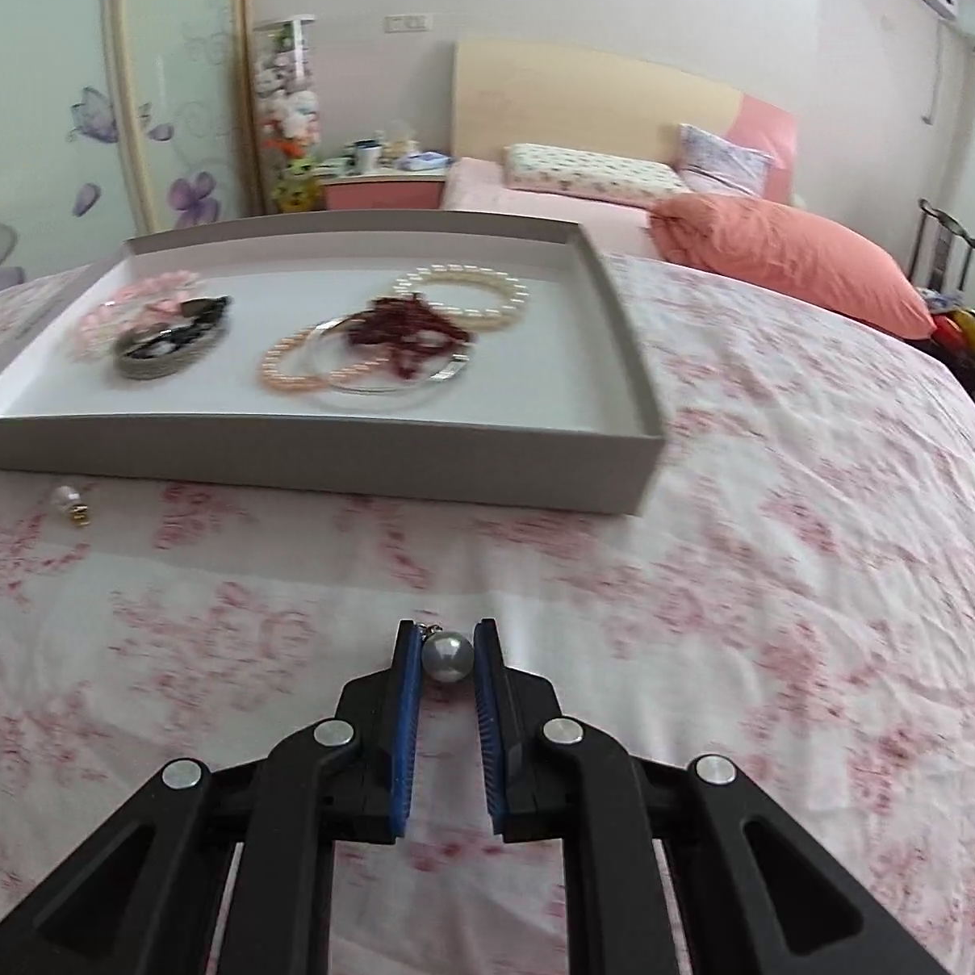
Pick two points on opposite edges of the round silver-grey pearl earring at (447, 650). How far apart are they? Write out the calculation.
Physical span ≈ 1.3 cm
Edges: (447, 631), (447, 683)
Apparent span = 683 - 631 = 52 px
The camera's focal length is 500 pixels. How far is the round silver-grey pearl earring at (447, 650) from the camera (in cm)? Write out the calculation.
Distance from the camera = focal length · physical span / apparent span = 500 · 1.3 / 52 = 12.5 cm
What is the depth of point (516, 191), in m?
1.361
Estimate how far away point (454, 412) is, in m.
0.189
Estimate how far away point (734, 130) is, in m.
1.343
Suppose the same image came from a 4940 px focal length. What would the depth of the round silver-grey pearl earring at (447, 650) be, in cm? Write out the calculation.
Distance from the camera = focal length · physical span / apparent span = 4940 · 1.3 / 52 = 123.5 cm
